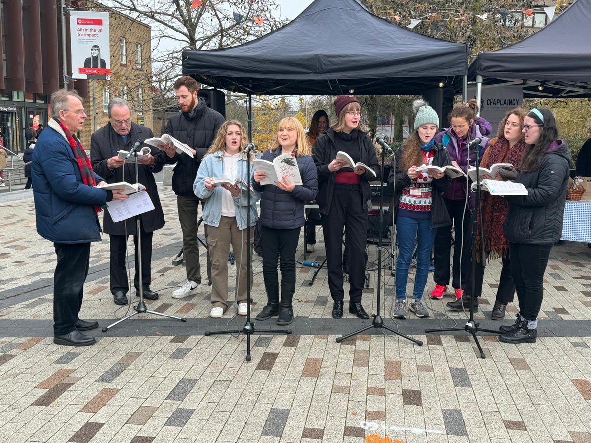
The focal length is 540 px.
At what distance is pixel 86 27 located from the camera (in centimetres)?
1352

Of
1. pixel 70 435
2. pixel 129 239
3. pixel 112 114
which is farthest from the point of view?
pixel 129 239

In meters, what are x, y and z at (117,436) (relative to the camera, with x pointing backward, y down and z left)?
(-3.08, 1.23, 1.01)

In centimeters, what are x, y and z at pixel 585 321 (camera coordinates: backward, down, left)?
(-509, 94, -274)

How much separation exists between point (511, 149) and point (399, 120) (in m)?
17.6

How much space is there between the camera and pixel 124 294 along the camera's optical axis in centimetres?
552

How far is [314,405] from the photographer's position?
3453 mm

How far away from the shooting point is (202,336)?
4645 millimetres

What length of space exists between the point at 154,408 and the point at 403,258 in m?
2.64

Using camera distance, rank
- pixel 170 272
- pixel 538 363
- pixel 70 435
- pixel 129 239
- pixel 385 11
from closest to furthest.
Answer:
pixel 70 435 < pixel 538 363 < pixel 170 272 < pixel 129 239 < pixel 385 11

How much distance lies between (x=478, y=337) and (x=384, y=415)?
67.3 inches

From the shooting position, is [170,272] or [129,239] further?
[129,239]

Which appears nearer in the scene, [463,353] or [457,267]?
[463,353]

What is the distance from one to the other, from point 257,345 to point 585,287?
4.09 m

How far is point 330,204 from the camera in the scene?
494cm

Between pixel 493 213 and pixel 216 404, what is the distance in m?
3.05

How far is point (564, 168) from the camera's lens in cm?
420

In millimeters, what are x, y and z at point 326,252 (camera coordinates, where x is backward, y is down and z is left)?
(-5090, 290, -295)

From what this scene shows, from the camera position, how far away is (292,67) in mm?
6070

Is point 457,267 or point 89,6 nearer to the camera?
point 457,267

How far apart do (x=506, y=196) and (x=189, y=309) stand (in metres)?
3.16

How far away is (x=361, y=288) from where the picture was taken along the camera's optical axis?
5074 mm

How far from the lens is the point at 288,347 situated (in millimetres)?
4410
